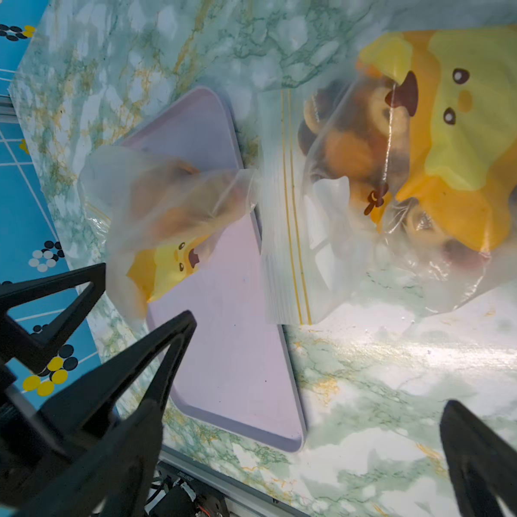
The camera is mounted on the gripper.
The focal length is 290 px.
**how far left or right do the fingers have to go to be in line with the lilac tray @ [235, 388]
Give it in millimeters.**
Roughly 76 mm left.

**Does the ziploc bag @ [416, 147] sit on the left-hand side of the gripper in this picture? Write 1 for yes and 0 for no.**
0

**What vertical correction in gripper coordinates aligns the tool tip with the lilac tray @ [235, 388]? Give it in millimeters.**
Move 221 mm down.

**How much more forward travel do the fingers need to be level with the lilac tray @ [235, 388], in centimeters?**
That'd be 19.4 cm.

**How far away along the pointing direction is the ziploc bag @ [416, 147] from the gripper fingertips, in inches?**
Estimated 3.7 in.

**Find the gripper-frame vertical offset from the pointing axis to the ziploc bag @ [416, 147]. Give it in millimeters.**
It's 67 mm up.

